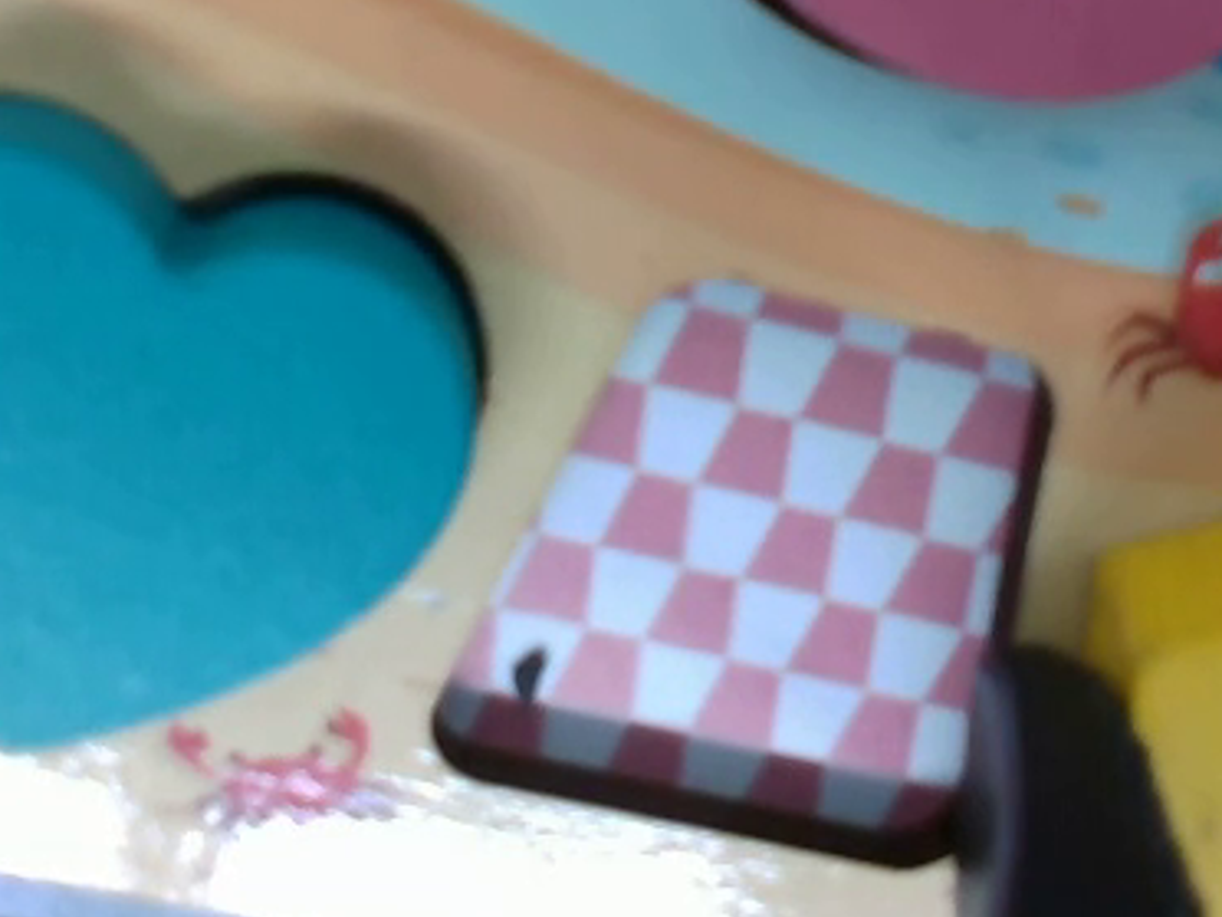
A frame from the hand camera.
How far off is the teal heart from whoever took this picture?
(A) 95mm (B) 880mm (C) 199mm (D) 419mm
(A) 95mm
Quick one: is the pink-checked cut-out under 10mm wide?
(A) No (B) Yes
(A) No
What distance separates the pink-checked cut-out from the camera?
(A) 112mm (B) 54mm (C) 13mm (D) 26mm
(A) 112mm
